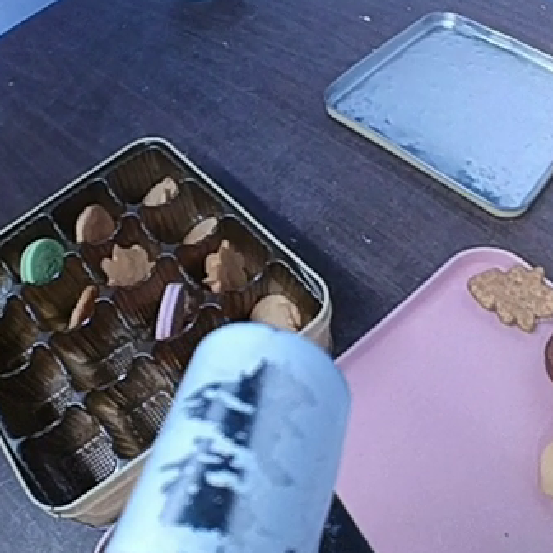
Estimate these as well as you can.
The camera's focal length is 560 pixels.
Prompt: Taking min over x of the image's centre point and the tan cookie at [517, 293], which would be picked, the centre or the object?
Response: The centre.

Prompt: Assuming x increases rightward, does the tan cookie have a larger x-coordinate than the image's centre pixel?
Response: Yes.

